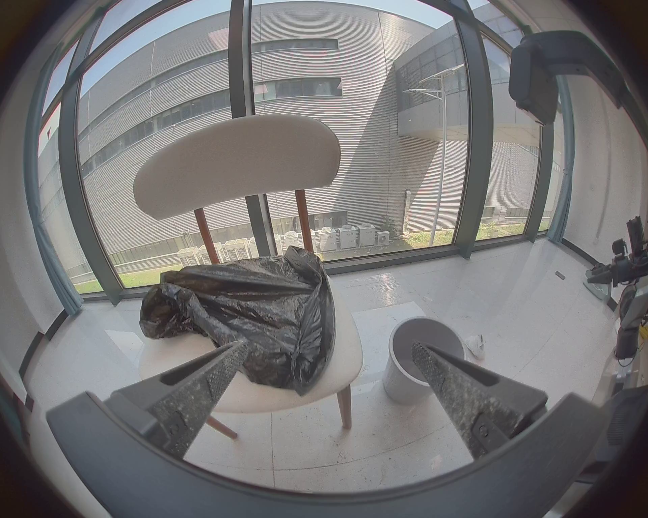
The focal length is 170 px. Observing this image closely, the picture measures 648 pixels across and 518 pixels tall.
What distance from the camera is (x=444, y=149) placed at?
89.5cm

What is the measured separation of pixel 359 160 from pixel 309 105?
39.2cm

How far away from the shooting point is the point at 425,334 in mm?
480

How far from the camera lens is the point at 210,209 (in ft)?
2.792

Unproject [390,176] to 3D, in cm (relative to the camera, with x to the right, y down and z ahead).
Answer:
(40.0, -49.5, 95.0)

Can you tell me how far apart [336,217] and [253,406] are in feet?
3.189

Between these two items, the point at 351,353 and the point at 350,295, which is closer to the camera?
the point at 351,353

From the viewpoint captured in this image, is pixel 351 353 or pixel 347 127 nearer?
pixel 351 353

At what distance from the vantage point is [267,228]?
0.874 meters

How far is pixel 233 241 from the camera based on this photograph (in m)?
0.958

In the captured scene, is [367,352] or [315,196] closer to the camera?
[367,352]

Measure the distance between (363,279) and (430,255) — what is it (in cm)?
60.2

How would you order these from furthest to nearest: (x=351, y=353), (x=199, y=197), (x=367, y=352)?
(x=367, y=352) > (x=199, y=197) > (x=351, y=353)

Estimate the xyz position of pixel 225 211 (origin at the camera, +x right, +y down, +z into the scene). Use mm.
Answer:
(-533, -262, 866)

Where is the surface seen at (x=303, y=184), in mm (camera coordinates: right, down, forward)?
(-47, -175, 389)

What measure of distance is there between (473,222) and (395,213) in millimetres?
630

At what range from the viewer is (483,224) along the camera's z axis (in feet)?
4.068

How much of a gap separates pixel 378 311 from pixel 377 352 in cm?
24.3

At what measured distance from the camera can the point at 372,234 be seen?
1.120m

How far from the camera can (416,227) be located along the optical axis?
1151 millimetres

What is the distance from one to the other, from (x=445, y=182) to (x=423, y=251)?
0.532 metres

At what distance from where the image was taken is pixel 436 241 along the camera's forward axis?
4.067ft

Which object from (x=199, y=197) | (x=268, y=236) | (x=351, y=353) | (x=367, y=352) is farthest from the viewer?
(x=268, y=236)
